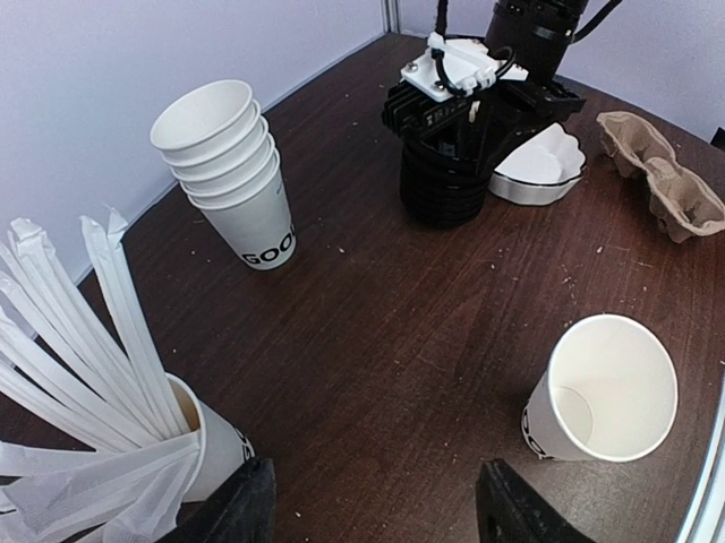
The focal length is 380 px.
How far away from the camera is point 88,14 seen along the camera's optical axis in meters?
0.28

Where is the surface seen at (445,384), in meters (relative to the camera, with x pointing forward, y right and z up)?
(0.303, 0.060, -0.084)

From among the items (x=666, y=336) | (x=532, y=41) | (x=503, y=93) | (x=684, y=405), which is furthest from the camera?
(x=666, y=336)

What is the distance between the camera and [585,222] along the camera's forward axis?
1.229 ft

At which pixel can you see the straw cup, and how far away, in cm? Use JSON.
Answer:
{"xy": [211, 453], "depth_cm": 19.6}

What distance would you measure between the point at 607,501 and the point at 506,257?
9.68 inches

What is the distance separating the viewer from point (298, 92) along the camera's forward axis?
0.58m

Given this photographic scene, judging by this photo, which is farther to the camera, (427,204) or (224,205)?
(427,204)

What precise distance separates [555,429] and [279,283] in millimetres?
283

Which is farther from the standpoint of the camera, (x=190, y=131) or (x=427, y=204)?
(x=427, y=204)

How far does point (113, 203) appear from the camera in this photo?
44.2 cm

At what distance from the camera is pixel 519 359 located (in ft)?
1.00

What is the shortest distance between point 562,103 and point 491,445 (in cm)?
25.6

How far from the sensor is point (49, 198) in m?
0.35

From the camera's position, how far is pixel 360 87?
562 millimetres

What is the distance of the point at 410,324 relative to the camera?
1.101ft

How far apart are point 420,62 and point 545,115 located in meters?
0.09

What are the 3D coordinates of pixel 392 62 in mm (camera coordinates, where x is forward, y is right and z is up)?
(604, 35, 393)
